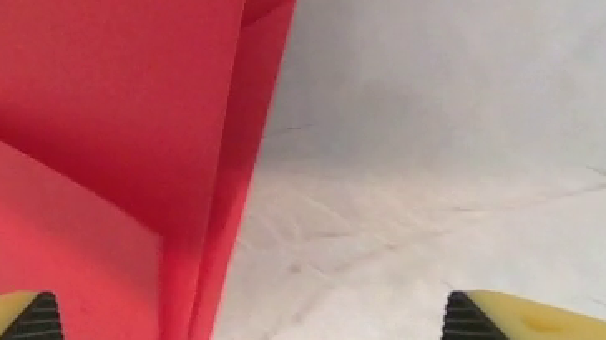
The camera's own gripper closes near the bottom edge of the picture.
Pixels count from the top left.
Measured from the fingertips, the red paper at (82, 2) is 82 millimetres away.
